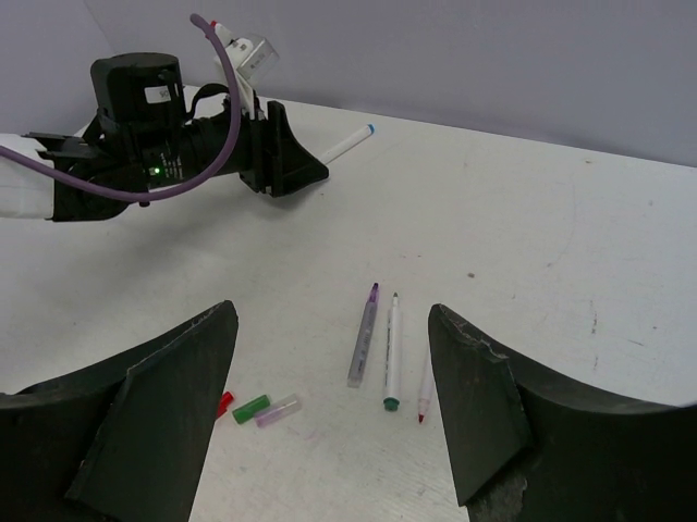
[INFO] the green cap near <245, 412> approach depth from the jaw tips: 1.9 in
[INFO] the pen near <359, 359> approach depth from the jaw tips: 3.5 in
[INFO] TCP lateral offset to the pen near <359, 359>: Right 0.6 in
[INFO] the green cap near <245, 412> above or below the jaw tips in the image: Below
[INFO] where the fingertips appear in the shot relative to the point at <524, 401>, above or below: Above
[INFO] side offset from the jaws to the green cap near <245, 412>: Left 3.2 in
